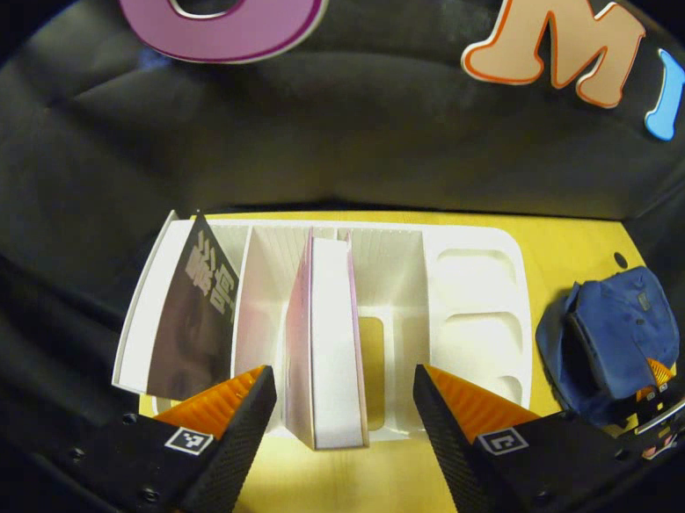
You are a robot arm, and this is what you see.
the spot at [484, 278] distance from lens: 24.3 cm.
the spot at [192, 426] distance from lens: 7.6 cm.
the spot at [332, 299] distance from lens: 16.9 cm.
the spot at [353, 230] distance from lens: 25.9 cm.
